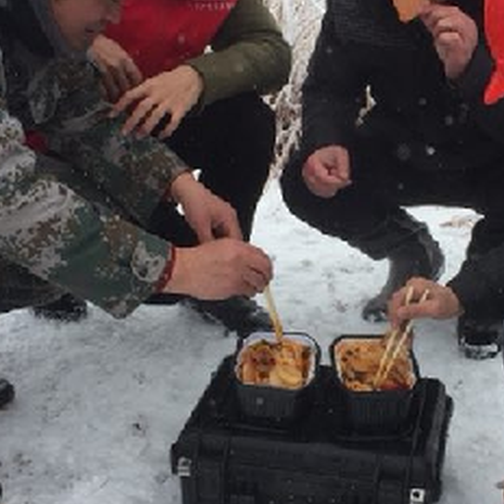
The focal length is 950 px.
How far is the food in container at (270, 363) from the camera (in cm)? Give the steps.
Edges: (237, 363), (313, 363)
Actual span ≈ 16.6 cm
Span in pixels = 313 − 237 = 76 px
Distance = focal length × actual span ÷ span in pixels = 950 × 16.6 ÷ 76 = 207.5 cm
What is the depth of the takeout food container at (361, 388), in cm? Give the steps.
Edges: (373, 334), (373, 434)
Actual span ≈ 20.7 cm
Span in pixels = 434 − 334 = 100 px
Distance = focal length × actual span ÷ span in pixels = 950 × 20.7 ÷ 100 = 196.7 cm
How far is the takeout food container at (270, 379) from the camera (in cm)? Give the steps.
Edges: (272, 333), (272, 425)
Actual span ≈ 19.1 cm
Span in pixels = 425 − 333 = 92 px
Distance = focal length × actual span ÷ span in pixels = 950 × 19.1 ÷ 92 = 197.2 cm
